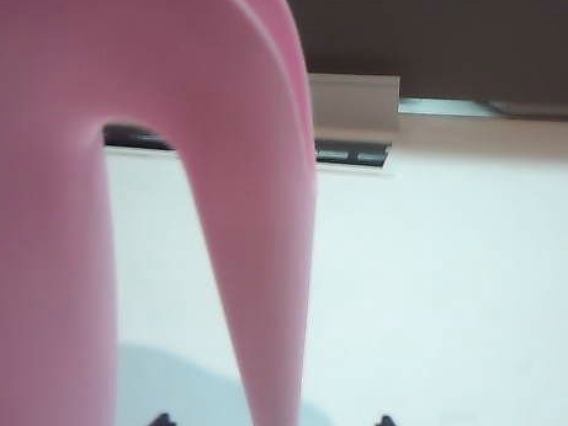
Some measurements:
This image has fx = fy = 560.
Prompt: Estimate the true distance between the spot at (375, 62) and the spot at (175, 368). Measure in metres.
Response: The distance is about 0.395 metres.

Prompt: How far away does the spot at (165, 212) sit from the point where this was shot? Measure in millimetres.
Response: Estimated at 460 millimetres.

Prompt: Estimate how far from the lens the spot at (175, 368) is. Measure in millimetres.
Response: Maybe 303 millimetres.

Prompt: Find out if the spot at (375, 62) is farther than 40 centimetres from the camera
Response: yes

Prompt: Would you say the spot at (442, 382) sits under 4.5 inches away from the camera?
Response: no

